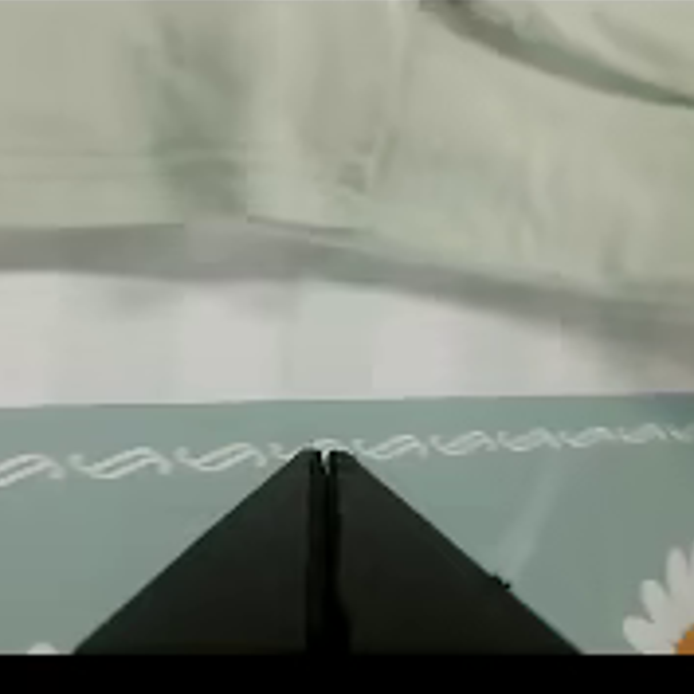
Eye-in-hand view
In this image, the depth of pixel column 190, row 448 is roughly 0.307m.
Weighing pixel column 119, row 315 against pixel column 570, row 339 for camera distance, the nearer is pixel column 119, row 315.
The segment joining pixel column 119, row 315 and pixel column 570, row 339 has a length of 0.195m.
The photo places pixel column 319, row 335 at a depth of 0.332m.
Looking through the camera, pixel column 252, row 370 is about 0.318m away.
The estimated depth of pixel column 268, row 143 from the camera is 0.318m.
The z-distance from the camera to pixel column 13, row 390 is 0.277m.
